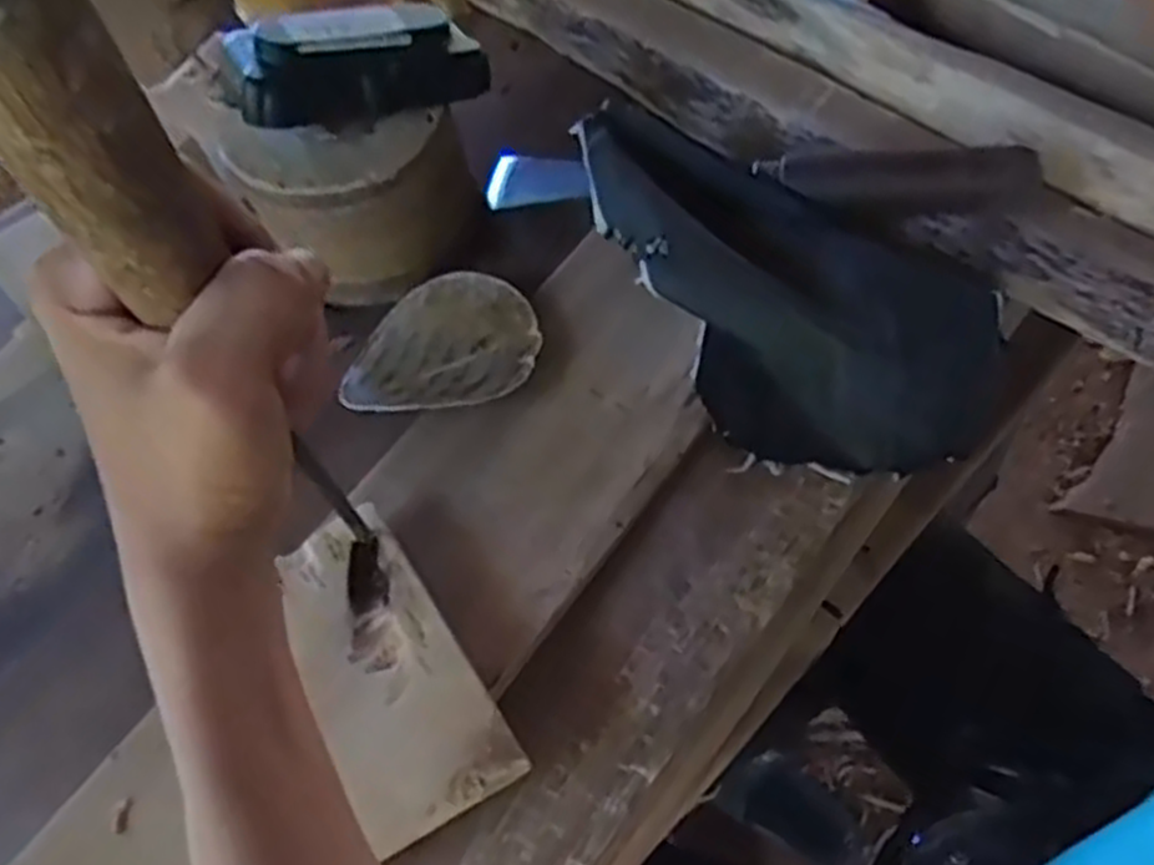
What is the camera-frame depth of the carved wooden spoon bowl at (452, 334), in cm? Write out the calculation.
Edges: (343, 375), (540, 350)
Actual size parallel to the image plane ≈ 9.0 cm
Apparent size = sqrt((540 - 343)^2 + (375 - 350)^2) = 199 px
Focal length ≈ 950 px
Distance = focal length * actual size / apparent size = 950 * 9.0 / 199 = 43.0 cm
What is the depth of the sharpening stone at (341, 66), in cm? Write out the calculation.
Edges: (228, 83), (484, 52)
Actual size parallel to the image plane ≈ 11.1 cm
Apparent size = sqrt((484 - 228)^2 + (83 - 52)^2) = 258 px
Distance = focal length * actual size / apparent size = 950 * 11.1 / 258 = 40.9 cm
